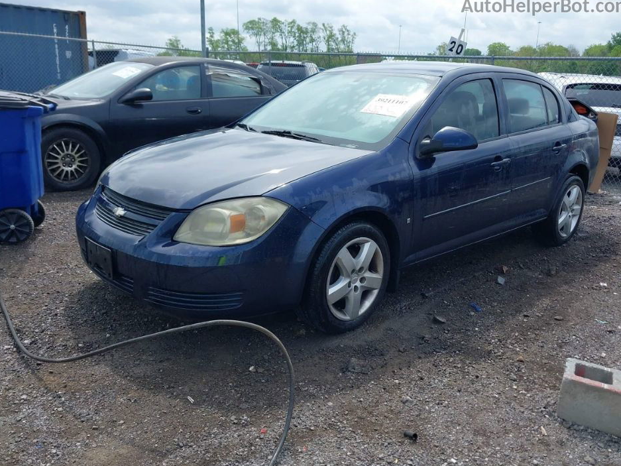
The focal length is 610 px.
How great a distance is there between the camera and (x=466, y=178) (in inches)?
169

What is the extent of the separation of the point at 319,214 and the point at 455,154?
1351 millimetres

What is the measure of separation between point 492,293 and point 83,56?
13624 mm

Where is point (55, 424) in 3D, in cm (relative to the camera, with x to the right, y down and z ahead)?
(-118, 89, 285)

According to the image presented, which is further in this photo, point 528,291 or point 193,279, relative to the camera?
point 528,291

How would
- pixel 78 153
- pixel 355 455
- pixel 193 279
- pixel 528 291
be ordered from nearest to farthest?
pixel 355 455
pixel 193 279
pixel 528 291
pixel 78 153

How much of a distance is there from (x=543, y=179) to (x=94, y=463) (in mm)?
4094

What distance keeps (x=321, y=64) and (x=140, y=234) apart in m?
14.6

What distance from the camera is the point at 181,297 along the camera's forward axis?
3280 mm

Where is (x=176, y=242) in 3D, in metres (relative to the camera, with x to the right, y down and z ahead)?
(-0.71, 0.05, 3.27)

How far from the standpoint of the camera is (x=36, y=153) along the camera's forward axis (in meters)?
5.34

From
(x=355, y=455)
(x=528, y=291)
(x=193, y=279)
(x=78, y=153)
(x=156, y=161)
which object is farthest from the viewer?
(x=78, y=153)

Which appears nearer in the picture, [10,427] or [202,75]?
[10,427]

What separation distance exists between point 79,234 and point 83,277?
32.6 inches

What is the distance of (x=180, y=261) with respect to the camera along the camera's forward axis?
10.5ft

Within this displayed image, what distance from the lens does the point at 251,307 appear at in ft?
10.9

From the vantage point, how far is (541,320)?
417cm

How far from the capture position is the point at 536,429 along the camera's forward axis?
2940 millimetres

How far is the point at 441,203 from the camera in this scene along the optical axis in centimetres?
415

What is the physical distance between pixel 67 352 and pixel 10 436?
2.54ft

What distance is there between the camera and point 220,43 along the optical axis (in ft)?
164

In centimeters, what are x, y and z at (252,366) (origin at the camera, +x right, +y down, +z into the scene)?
(-32, 74, 339)

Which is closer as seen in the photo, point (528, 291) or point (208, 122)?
point (528, 291)
